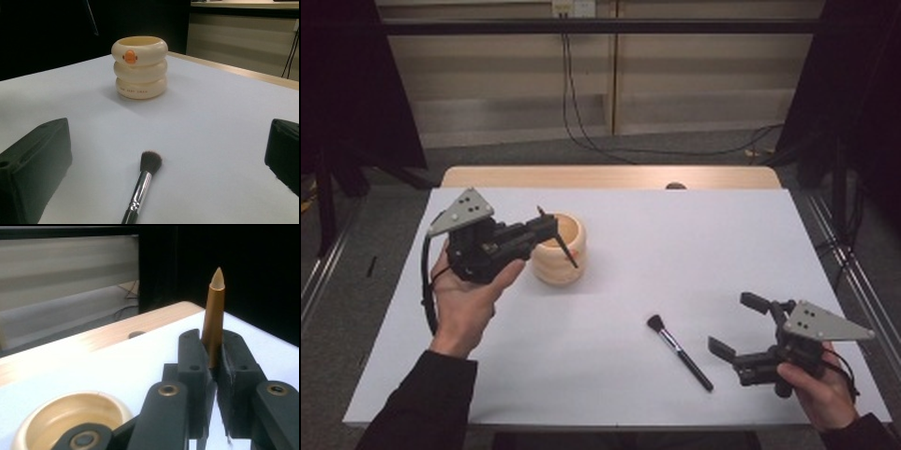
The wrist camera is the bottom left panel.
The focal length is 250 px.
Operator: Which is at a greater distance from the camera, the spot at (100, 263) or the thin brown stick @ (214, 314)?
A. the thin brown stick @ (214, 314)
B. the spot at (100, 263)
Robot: B.
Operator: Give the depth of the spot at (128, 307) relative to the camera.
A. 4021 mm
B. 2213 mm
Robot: B.
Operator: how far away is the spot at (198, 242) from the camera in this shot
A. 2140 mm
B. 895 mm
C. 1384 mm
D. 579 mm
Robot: C.
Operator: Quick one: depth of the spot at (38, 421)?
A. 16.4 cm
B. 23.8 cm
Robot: B.
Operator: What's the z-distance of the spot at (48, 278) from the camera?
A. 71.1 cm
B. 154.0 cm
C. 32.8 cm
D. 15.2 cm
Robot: B.
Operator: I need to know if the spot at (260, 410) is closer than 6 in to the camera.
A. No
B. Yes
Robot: B.
